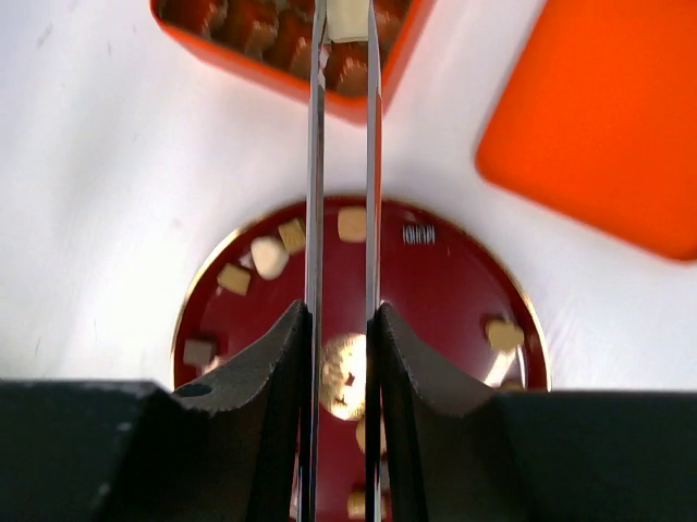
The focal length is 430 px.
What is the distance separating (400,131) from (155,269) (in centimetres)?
24.4

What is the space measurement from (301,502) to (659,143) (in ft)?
1.138

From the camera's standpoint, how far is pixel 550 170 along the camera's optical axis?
32.4 centimetres

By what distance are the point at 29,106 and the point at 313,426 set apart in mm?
430

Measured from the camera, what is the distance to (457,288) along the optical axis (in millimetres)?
338

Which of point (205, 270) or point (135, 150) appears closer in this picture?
point (205, 270)

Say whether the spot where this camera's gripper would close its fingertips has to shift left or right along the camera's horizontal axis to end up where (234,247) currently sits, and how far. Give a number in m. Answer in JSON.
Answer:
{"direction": "left", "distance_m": 0.091}

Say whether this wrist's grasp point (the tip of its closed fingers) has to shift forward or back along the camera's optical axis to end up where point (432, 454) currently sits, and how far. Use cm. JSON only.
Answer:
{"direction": "back", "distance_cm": 9.8}

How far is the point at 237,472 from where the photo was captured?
5.9cm

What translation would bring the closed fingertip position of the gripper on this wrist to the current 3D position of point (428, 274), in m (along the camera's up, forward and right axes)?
(0.007, 0.191, 0.065)

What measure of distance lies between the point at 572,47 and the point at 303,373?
0.329m

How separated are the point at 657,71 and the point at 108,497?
0.400m

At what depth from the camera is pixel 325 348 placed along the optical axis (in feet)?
1.170

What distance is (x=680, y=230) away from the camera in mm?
313

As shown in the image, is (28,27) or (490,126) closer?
(490,126)

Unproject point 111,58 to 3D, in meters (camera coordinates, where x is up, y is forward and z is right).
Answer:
(0.179, 0.373, -0.211)

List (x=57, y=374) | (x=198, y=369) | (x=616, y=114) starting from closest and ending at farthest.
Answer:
1. (x=616, y=114)
2. (x=198, y=369)
3. (x=57, y=374)

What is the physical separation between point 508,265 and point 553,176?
7.6cm

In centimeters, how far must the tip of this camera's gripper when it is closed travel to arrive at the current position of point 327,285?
20.4

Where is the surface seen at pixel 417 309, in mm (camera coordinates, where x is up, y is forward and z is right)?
(-39, 344, 54)

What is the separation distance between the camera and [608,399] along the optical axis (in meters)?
0.034

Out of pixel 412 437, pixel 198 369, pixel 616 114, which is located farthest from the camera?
pixel 198 369

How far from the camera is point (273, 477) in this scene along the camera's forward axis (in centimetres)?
7.6

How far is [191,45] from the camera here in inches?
12.21

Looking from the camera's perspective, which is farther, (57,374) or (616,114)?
(57,374)

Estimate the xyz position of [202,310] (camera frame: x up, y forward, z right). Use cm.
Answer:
(-4.3, 36.3, -12.6)

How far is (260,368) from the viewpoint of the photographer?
0.288ft
